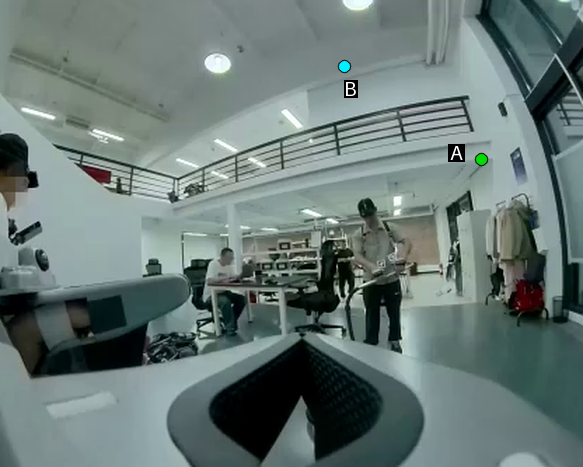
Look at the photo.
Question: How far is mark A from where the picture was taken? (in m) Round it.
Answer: 2.3 m

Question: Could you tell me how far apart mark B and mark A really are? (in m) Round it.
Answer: 3.0 m

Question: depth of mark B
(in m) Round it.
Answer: 3.4 m

